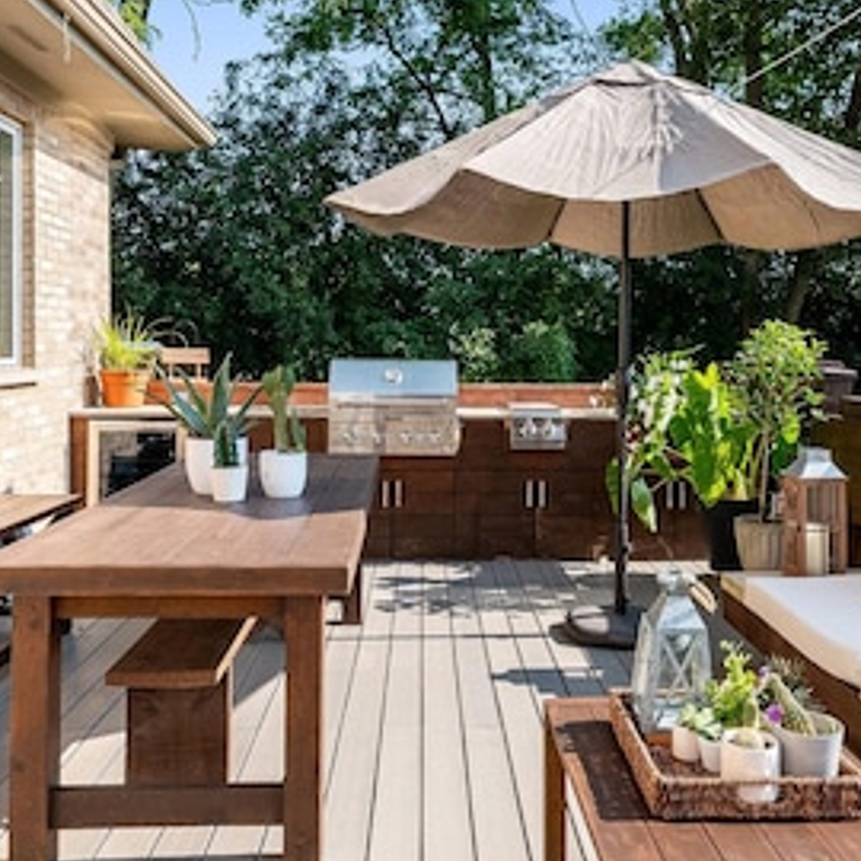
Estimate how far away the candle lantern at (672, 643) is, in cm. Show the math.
Opposite edges: (680, 571), (667, 731)
Physical span ≈ 30.0 cm
Span in the image = √((680 − 667)² + (731 − 571)²) = 161 px
Focal length ≈ 1150 px
Depth = focal length × physical span / span in the image = 1150 × 30.0 / 161 = 214.3 cm
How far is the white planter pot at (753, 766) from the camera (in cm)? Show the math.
Opposite edges: (749, 727), (749, 805)
Physical span ≈ 12.5 cm
Span in the image = 805 − 727 = 78 px
Depth = focal length × physical span / span in the image = 1150 × 12.5 / 78 = 184.3 cm
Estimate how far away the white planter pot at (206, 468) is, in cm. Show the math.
Opposite edges: (183, 468), (249, 468)
Physical span ≈ 19.6 cm
Span in the image = 249 − 183 = 66 px
Depth = focal length × physical span / span in the image = 1150 × 19.6 / 66 = 341.5 cm
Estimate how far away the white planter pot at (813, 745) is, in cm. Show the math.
Opposite edges: (774, 734), (845, 734)
Physical span ≈ 11.5 cm
Span in the image = 845 − 774 = 71 px
Depth = focal length × physical span / span in the image = 1150 × 11.5 / 71 = 186.3 cm
